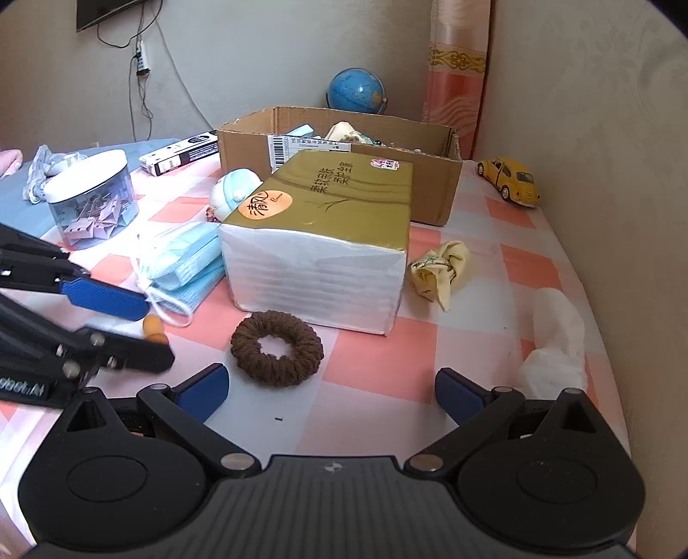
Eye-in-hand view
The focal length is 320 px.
A mislabeled point sits on the light blue face mask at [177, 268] although it was supposed to mark the brown scrunchie. Is the mistake an offset to the left or right?
left
Passing an item from the spot of the light blue face mask to the spot of the brown scrunchie, which image direction does it move: right or left?
right
